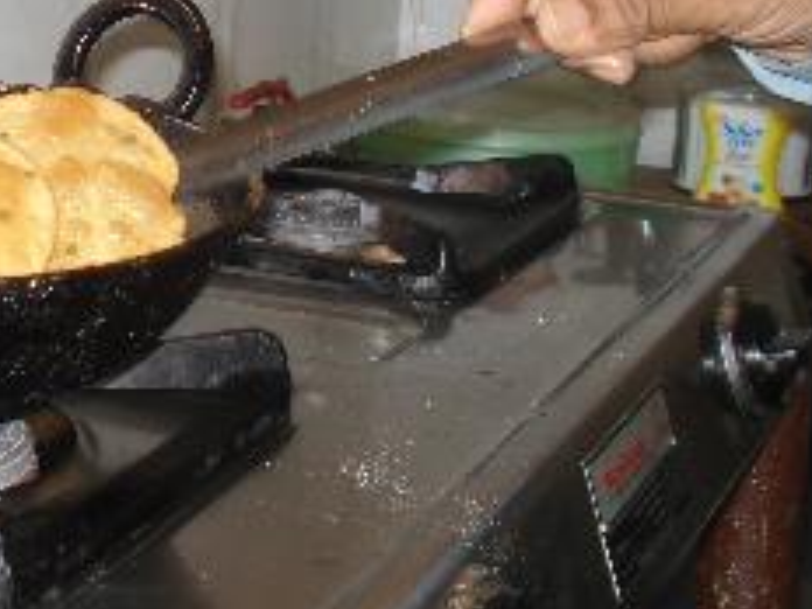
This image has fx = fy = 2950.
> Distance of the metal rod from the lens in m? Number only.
1.25
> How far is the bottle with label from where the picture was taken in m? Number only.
2.04
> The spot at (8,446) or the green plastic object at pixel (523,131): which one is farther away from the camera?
green plastic object at pixel (523,131)
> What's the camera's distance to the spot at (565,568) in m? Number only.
1.26
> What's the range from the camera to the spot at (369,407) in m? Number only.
1.33
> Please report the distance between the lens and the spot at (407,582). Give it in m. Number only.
1.17
